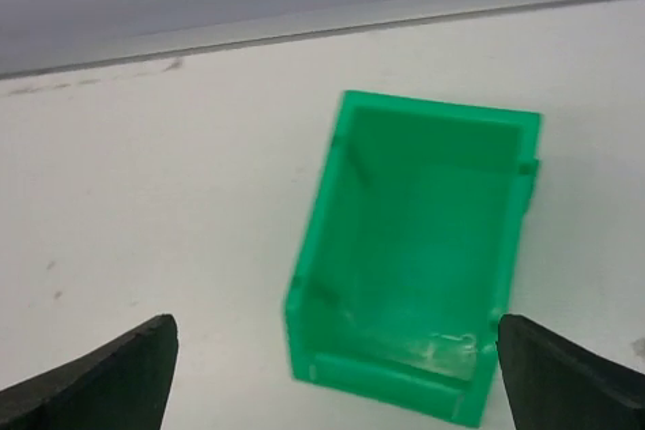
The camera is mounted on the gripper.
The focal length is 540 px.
| estimated width of the green bin @ x=396, y=304 | 11 cm |
| sensor-to-green bin @ x=396, y=304 distance | 35 cm |
